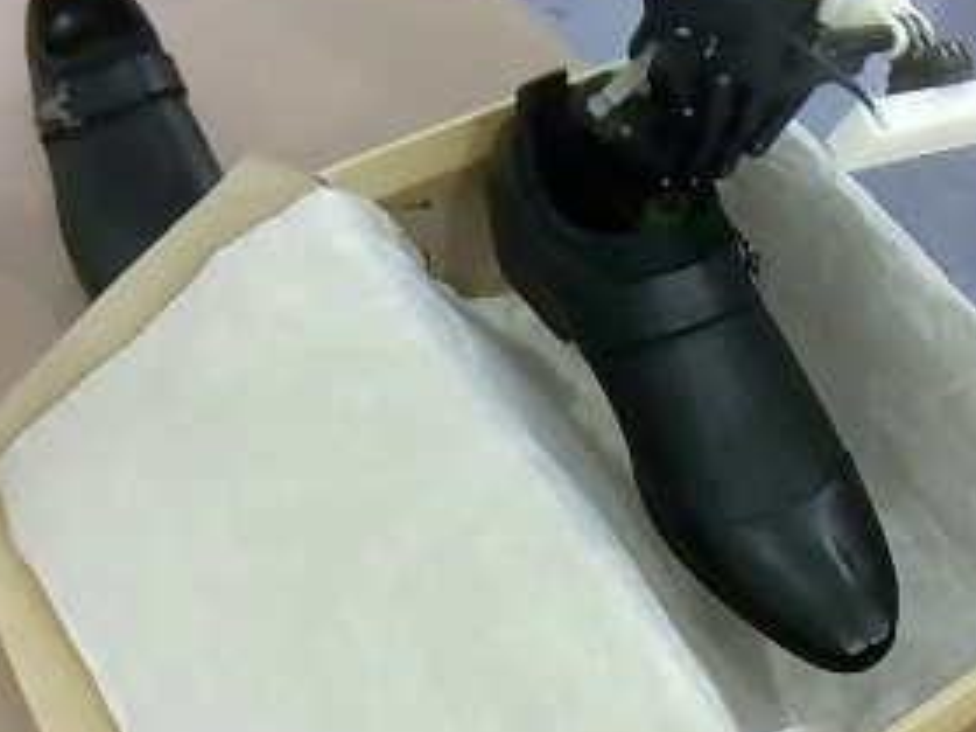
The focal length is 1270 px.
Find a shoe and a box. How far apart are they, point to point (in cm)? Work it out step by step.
Shoe: pixel (746, 481), depth ≈ 47.3 cm
Box: pixel (421, 176), depth ≈ 56.3 cm
Gap across the image ≈ 19.2 cm
Depth gap = 56.3 - 47.3 = 9.0 cm
Distance = sqrt(gap across the image^2 + depth gap^2) = sqrt(19.2^2 + 9.0^2) = 21.2 cm
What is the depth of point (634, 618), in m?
0.428
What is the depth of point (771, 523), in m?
0.472
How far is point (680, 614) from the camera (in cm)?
56.3
